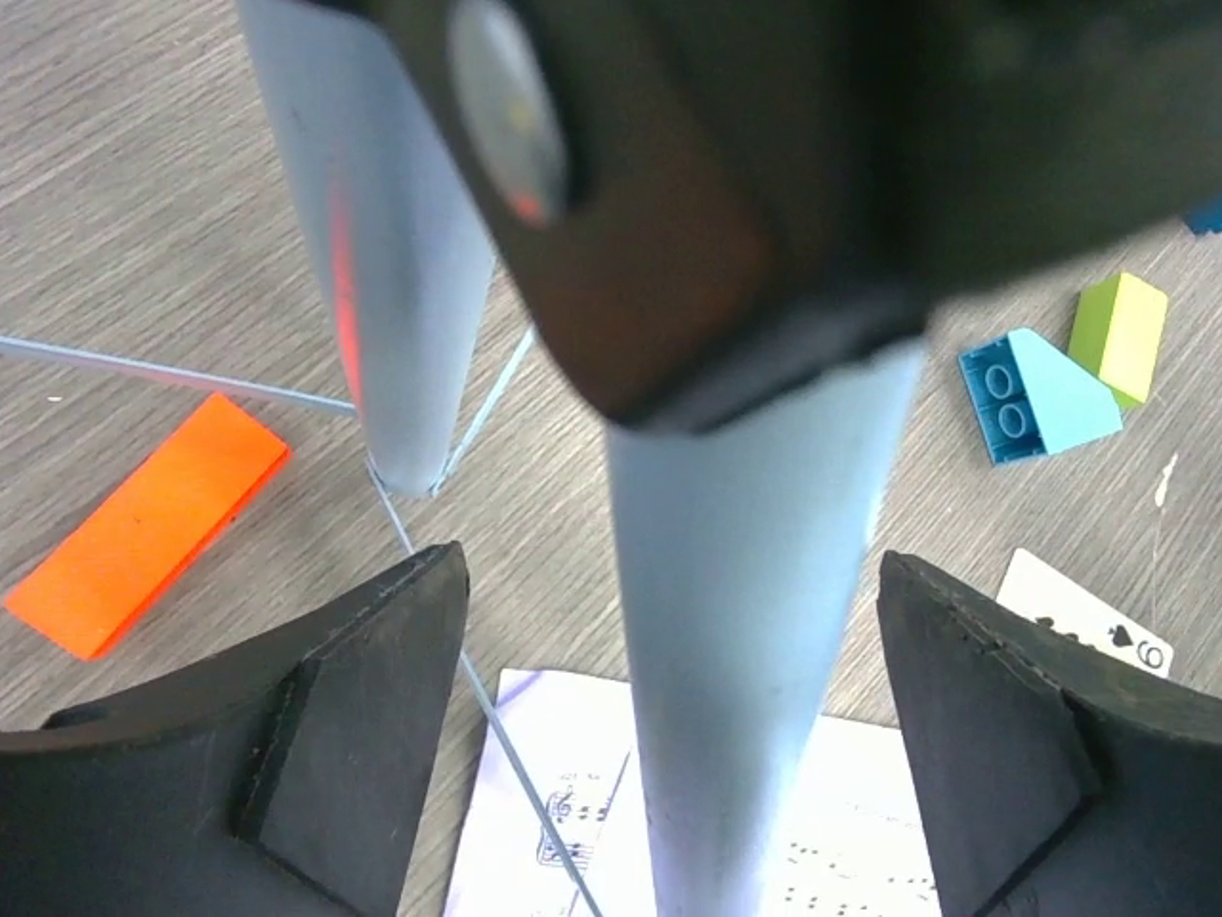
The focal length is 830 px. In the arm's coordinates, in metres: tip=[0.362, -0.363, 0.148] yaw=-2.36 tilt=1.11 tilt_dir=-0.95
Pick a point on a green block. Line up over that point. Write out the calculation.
Green block: at (1119, 323)
Going straight down, the gripper lands at: (554, 596)
Offset right in the image ≈ 0.221 m
Offset up in the image ≈ 0.110 m
Image right, in the arm's axes = (cos(yaw), sin(yaw)) = (cos(-2.36), sin(-2.36)) = (-0.710, -0.704)
Image up, in the arm's axes = (-sin(yaw), cos(yaw)) = (0.704, -0.710)
Move = offset right · image right + offset up · image up = 0.221 · (-0.710, -0.704) + 0.110 · (0.704, -0.710) = (-0.079, -0.234) m
Goal = tip + move = (0.362, -0.363) + (-0.079, -0.234) = (0.283, -0.597) m
Length of the move = √((-0.079)² + (-0.234)²) = 0.247 m
Lined up already (within 0.02 m)? 0.247 ≥ 0.02, so no
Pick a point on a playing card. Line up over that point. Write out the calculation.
Playing card: at (1039, 593)
Going straight down, the gripper lands at: (554, 596)
Offset right in the image ≈ 0.194 m
Offset up in the image ≈ 0.004 m
Image right, in the arm's axes = (cos(yaw), sin(yaw)) = (cos(-2.36), sin(-2.36)) = (-0.710, -0.704)
Image up, in the arm's axes = (-sin(yaw), cos(yaw)) = (0.704, -0.710)
Move = offset right · image right + offset up · image up = 0.194 · (-0.710, -0.704) + 0.004 · (0.704, -0.710) = (-0.135, -0.139) m
Goal = tip + move = (0.362, -0.363) + (-0.135, -0.139) = (0.227, -0.502) m
Length of the move = √((-0.135)² + (-0.139)²) = 0.194 m
Lined up already (within 0.02 m)? 0.194 ≥ 0.02, so no
